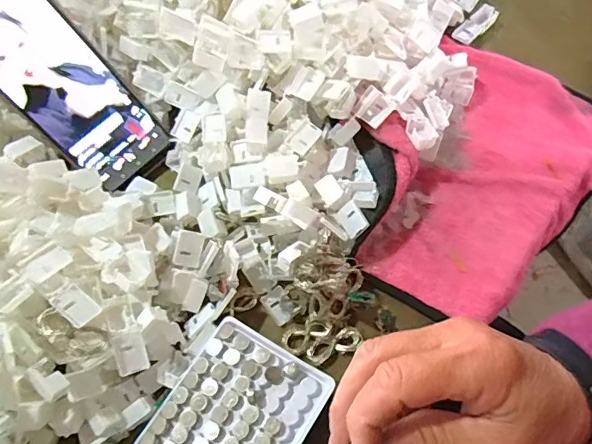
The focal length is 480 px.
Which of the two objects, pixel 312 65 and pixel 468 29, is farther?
pixel 468 29

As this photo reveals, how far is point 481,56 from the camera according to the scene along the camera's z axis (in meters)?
0.459

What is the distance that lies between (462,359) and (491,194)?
240 mm

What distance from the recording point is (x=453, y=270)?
382mm

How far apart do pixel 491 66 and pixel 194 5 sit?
0.892ft

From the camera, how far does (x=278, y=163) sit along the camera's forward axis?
15.46 inches

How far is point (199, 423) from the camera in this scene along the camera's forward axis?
12.74 inches

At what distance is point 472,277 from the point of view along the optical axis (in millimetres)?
378

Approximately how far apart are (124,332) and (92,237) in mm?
74

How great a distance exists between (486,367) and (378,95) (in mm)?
262

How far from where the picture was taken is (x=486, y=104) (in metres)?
0.452

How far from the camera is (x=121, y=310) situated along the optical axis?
0.347 m

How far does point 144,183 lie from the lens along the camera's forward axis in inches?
16.87

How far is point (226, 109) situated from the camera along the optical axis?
420 millimetres

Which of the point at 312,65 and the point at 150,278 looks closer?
the point at 150,278

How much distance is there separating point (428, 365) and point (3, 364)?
0.267 meters

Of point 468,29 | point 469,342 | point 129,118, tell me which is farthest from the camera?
point 468,29

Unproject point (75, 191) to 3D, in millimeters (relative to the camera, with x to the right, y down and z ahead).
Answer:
(-166, -22, 394)

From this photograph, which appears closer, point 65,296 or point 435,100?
point 65,296

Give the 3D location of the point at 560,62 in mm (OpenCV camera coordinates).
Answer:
(266, -159, 474)

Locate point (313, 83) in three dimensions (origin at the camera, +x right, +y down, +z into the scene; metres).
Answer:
(0.016, -0.114, 0.415)

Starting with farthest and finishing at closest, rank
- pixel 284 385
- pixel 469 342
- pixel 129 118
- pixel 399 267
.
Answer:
pixel 129 118 > pixel 399 267 > pixel 284 385 > pixel 469 342

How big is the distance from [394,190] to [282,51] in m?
0.143
